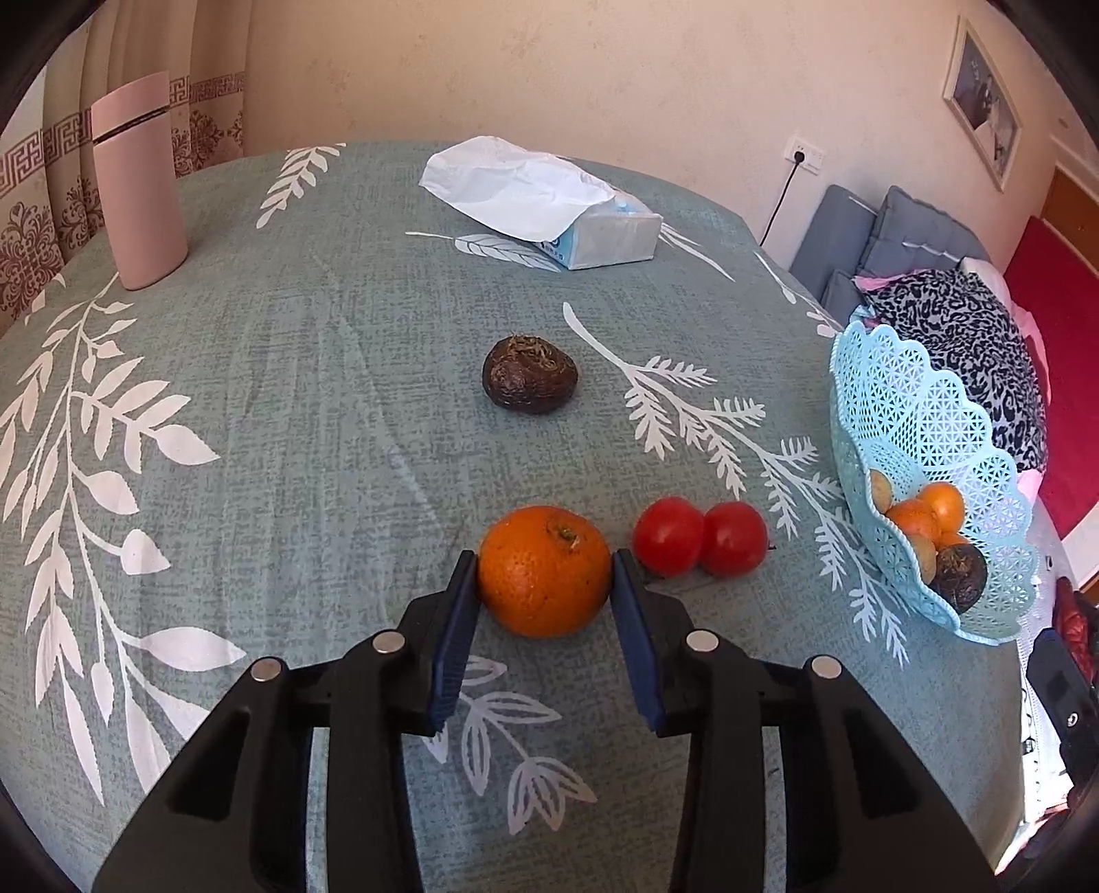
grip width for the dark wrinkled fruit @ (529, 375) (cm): 4.0
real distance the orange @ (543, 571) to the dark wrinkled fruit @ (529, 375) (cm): 8.9
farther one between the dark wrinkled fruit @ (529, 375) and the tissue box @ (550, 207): tissue box
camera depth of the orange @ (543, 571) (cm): 10.3
